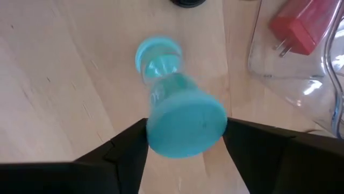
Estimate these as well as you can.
**Question:** Which has more distance from the camera: the teal hourglass located at (174,105) or point (64,140)?
**Answer:** point (64,140)

**Question:** Which has more distance from the camera: point (313,60) or point (78,144)?
**Answer:** point (313,60)

**Question:** Which has more distance from the camera: point (119,111) or point (206,137)?
**Answer:** point (119,111)

**Question:** Estimate depth: point (265,47).
**Answer:** 19.6cm

**Question:** Let me check the distance from point (119,111) to the teal hourglass located at (174,105).
**Answer:** 11.6cm

